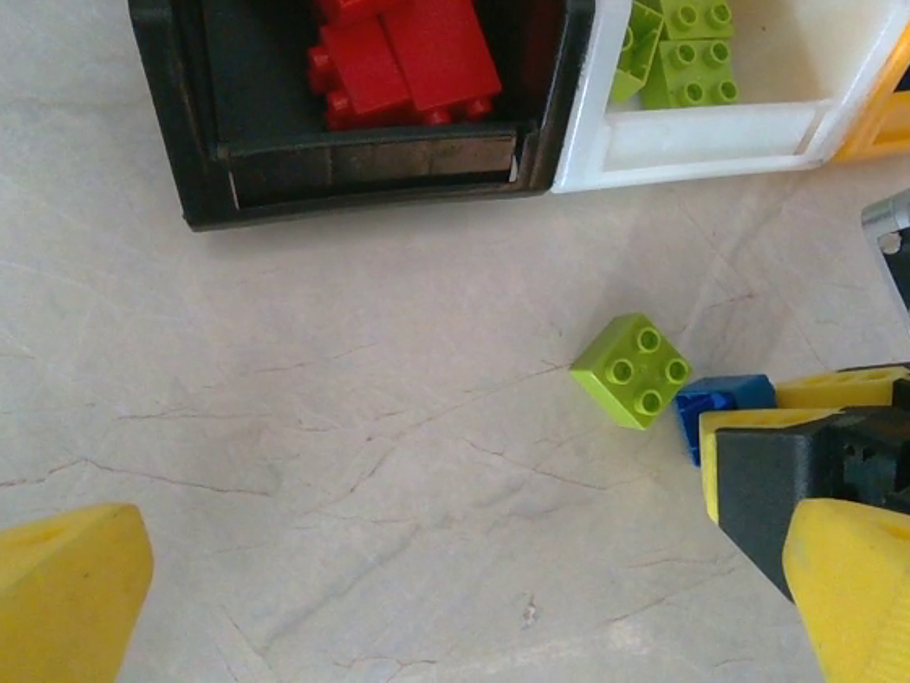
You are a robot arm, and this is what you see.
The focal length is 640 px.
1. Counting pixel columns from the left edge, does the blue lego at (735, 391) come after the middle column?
yes
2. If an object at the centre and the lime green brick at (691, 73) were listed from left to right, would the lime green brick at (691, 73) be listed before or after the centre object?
after
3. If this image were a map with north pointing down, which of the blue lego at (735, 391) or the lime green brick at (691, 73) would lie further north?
the blue lego
